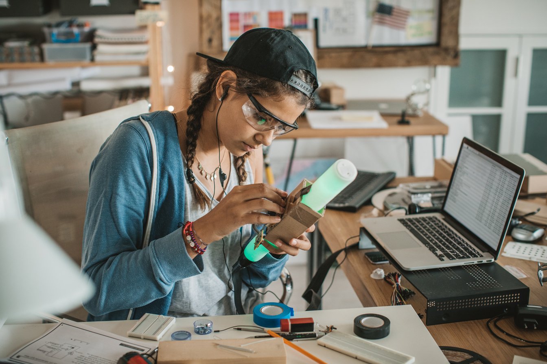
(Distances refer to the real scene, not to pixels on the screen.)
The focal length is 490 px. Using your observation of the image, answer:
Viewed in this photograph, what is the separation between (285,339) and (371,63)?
103 inches

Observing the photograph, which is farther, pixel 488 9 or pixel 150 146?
pixel 488 9

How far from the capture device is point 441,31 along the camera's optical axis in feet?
10.4

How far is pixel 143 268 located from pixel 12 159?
55cm

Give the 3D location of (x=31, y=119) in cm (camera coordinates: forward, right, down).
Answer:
(301, -148, -38)

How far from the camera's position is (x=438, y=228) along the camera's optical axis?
4.61ft

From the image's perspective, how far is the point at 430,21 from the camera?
3.20 meters

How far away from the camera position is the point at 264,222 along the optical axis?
0.96 metres

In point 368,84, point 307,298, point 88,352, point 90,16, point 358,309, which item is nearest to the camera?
point 88,352

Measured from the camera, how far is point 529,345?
0.97 meters

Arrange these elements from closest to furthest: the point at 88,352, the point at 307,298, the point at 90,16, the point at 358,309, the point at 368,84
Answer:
the point at 88,352 → the point at 358,309 → the point at 307,298 → the point at 90,16 → the point at 368,84

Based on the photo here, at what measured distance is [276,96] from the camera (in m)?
1.06

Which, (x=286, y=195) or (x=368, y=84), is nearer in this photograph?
(x=286, y=195)

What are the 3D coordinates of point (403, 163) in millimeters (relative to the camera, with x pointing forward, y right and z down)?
(3406, 897, -131)

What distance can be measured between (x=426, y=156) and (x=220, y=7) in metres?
1.70

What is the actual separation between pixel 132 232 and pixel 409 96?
217 cm

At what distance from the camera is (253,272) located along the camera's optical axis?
1379 mm

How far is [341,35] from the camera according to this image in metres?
3.21

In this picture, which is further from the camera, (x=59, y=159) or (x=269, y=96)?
(x=59, y=159)

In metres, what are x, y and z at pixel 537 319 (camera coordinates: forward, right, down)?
(1.01, 0.54, 0.28)

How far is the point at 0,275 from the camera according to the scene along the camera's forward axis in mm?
420

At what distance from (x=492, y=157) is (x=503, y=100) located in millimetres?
2539

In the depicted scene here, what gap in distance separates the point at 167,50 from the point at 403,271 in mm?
2439
